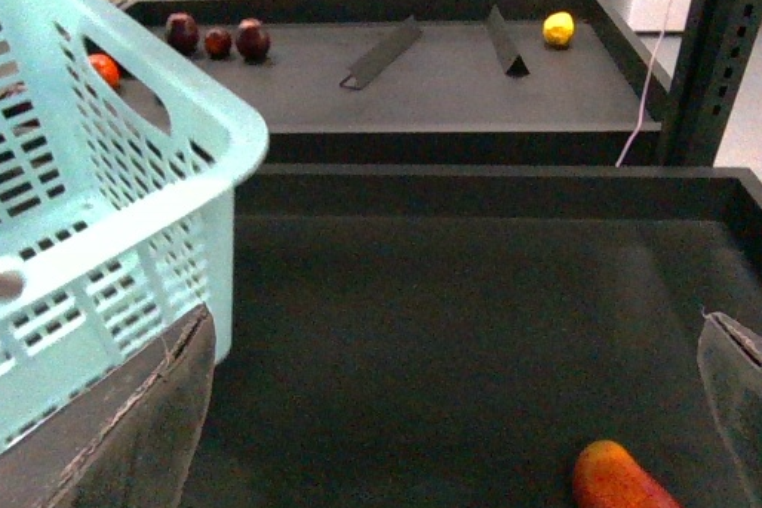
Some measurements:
Tool tip moves 9 cm along its heading. Still short of the orange-red fruit near column 632, row 498 afterwards? (yes/no)
yes
Which vertical way does the arm shift, in its camera's picture, to aim straight at the orange-red fruit near column 632, row 498?
down
Checking alignment with the orange-red fruit near column 632, row 498: does the arm go left or right?
right
